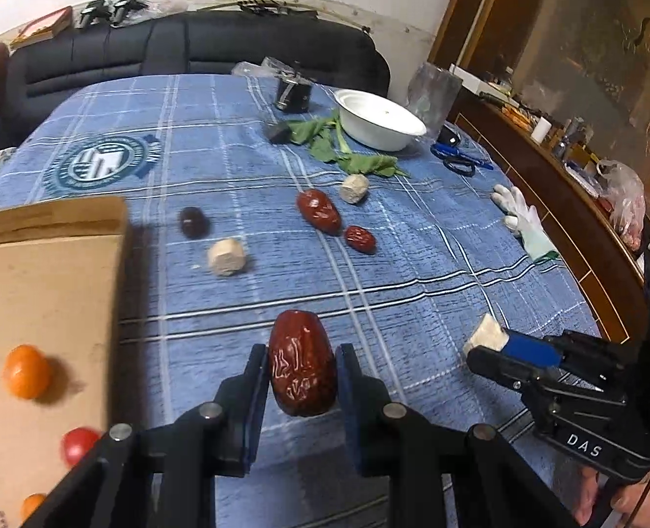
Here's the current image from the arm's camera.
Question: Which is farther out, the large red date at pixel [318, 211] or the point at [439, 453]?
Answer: large red date at pixel [318, 211]

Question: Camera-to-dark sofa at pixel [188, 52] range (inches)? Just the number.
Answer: 34.2

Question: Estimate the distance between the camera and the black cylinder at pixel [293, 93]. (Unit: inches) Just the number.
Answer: 16.1

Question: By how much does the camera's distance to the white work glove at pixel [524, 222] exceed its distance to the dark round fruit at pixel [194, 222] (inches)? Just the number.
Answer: 6.0

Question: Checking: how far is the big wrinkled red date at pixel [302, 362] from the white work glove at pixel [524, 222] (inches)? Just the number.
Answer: 16.6

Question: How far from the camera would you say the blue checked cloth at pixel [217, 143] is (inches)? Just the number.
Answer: 13.0

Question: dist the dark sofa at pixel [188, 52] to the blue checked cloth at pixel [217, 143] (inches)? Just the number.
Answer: 37.2

